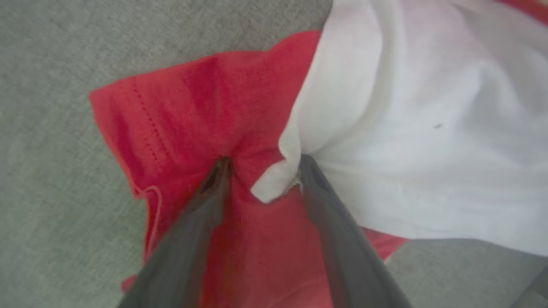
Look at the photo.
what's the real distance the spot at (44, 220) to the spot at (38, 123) 38 millimeters
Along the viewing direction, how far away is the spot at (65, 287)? 83 millimeters
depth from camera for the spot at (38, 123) 78 millimeters
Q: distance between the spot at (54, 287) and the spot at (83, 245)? 23 millimeters
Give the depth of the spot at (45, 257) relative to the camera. 79 millimeters
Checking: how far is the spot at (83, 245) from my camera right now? 84 millimeters
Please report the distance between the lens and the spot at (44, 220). 78 millimeters
